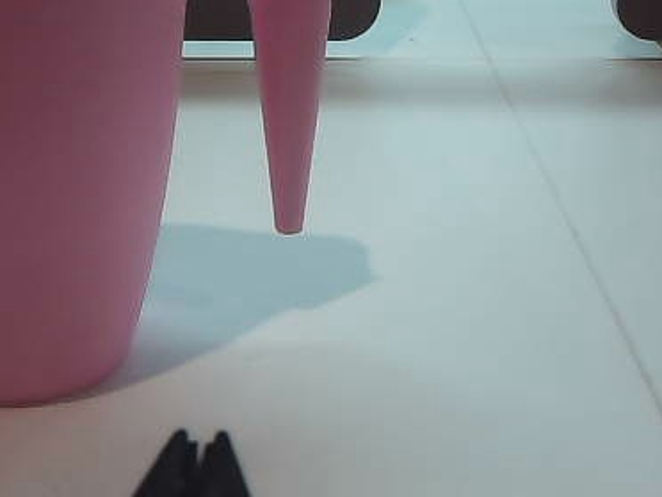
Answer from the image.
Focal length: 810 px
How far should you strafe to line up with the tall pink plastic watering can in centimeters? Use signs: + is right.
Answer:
-8.5
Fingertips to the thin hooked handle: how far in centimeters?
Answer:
23.9
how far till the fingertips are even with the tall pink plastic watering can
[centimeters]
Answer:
16.6
